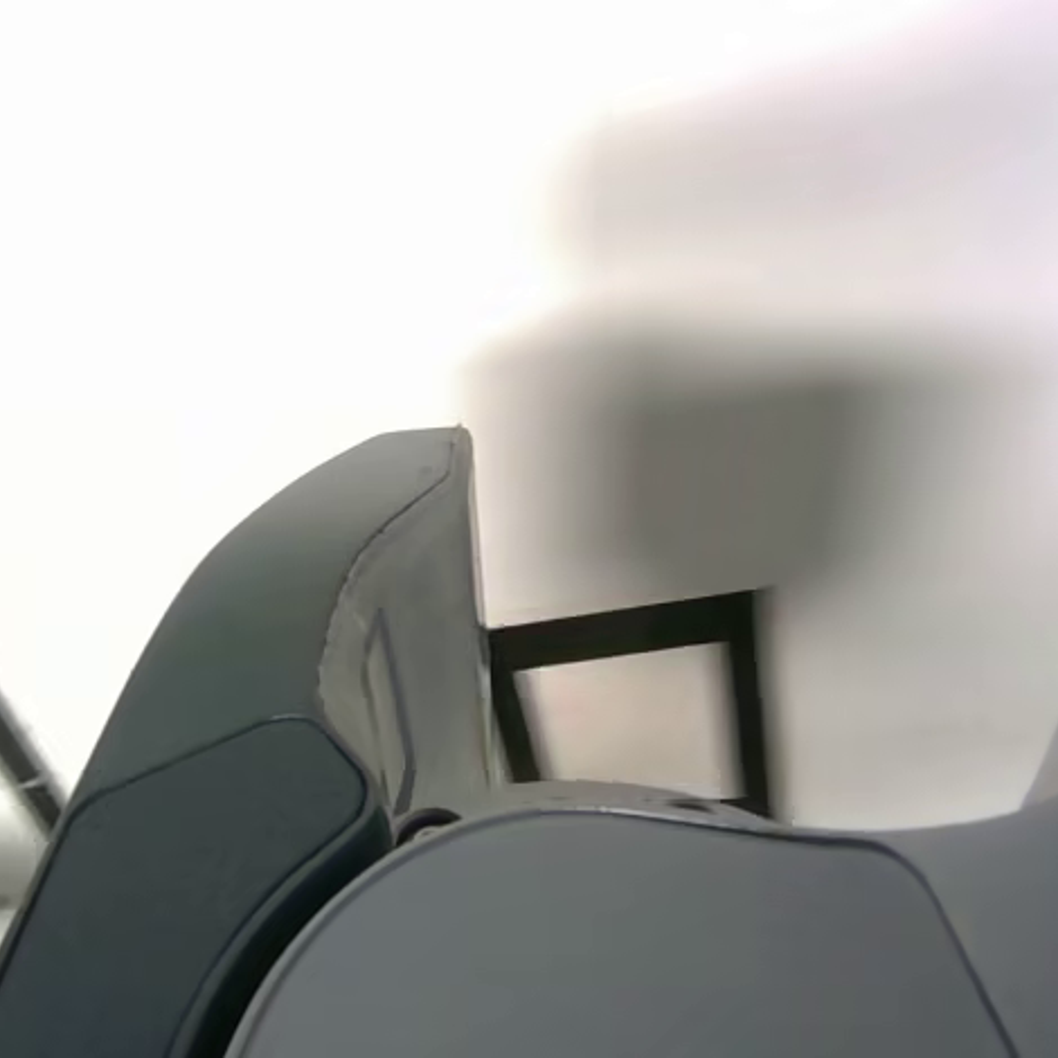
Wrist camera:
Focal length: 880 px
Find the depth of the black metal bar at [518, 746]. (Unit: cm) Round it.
31 cm
